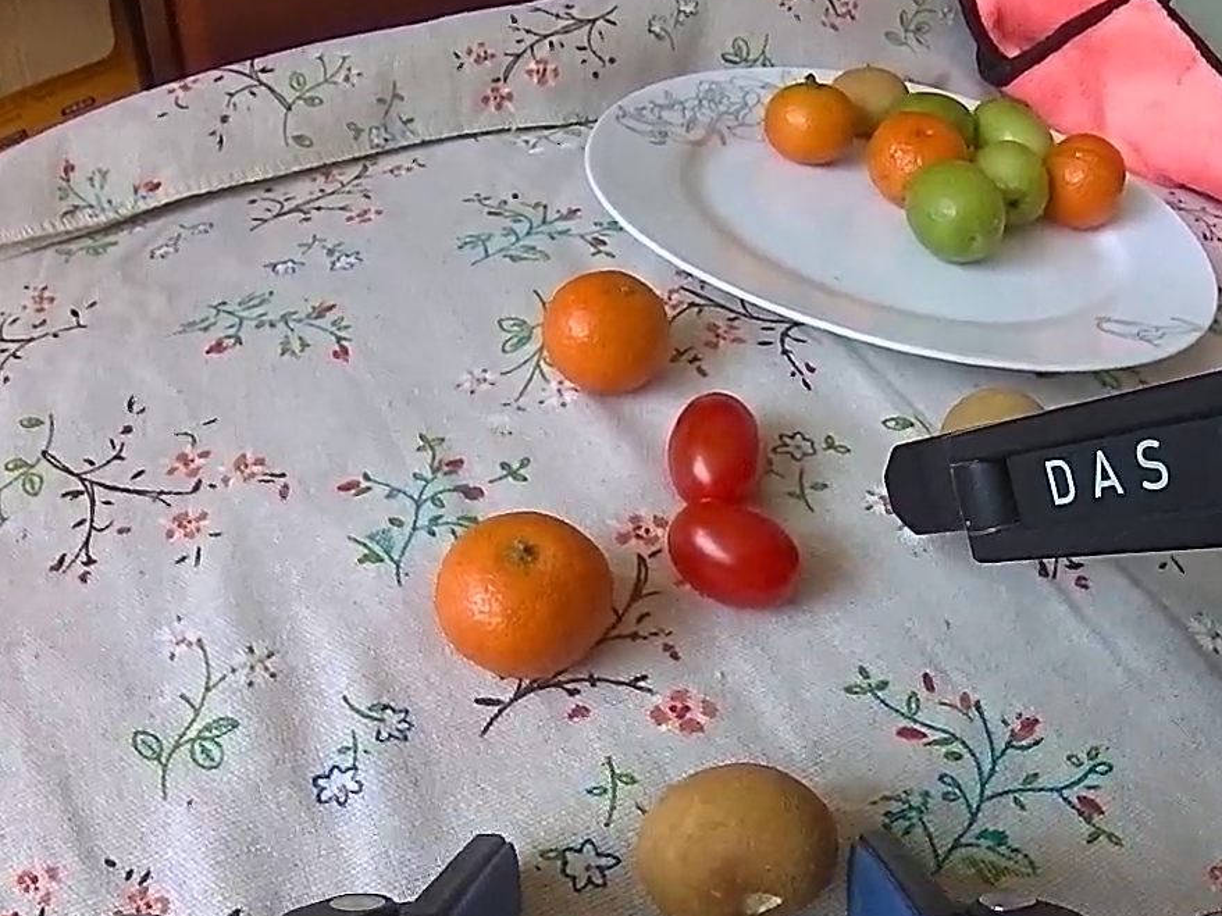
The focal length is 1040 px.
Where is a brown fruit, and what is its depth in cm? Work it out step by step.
Position in the image: (736, 851)
Endpoints: (648, 898), (820, 799)
Span in the image = sqrt((820 - 648)**2 + (898 - 799)**2) = 198 px
True span ~ 3.0 cm
Depth = focal length * true span / span in the image = 1040 * 3.0 / 198 = 15.8 cm
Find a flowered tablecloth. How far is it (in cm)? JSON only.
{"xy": [38, 427], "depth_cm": 22.6}
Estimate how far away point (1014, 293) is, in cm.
28.5
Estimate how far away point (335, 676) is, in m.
0.191
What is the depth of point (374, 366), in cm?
24.8
